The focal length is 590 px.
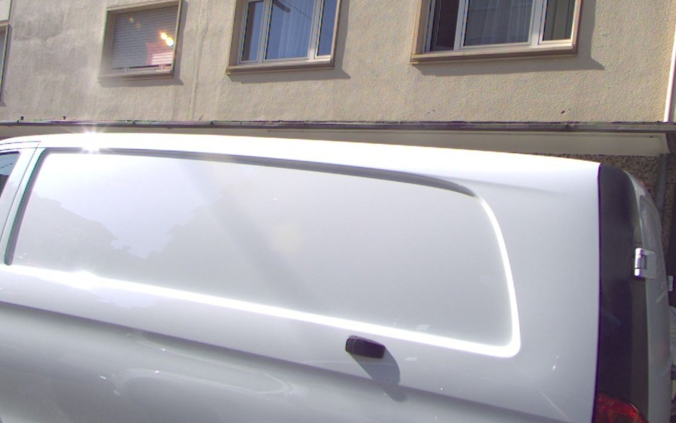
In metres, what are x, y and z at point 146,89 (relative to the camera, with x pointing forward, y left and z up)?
(11.93, 3.76, 2.30)

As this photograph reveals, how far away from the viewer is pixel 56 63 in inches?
539

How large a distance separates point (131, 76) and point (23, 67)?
13.3 ft

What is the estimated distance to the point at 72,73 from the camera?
13.4 meters

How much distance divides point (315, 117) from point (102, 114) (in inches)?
215

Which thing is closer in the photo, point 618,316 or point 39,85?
point 618,316

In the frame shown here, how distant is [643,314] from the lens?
1.45 meters

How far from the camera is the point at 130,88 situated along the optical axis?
1218 centimetres

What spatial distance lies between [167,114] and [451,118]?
5875mm

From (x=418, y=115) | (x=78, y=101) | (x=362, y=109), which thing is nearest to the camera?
(x=418, y=115)

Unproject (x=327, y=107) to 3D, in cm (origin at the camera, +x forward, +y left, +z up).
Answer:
(951, 17, 158)

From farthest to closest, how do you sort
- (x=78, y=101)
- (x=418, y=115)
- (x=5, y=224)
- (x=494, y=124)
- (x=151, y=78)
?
(x=78, y=101) → (x=151, y=78) → (x=418, y=115) → (x=494, y=124) → (x=5, y=224)

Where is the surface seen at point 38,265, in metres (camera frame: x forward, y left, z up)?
(2.67, 1.34, -0.24)

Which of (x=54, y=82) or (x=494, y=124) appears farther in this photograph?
(x=54, y=82)

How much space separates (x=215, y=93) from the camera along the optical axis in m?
10.8

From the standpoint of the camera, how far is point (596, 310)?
1.40 meters

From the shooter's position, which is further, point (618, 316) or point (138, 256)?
point (138, 256)

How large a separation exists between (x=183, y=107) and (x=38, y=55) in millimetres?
5189

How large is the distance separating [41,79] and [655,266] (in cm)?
1499

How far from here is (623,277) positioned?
1.47m

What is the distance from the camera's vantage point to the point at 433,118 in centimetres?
844

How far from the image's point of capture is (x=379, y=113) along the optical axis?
893cm

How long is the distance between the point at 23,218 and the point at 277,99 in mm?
7477
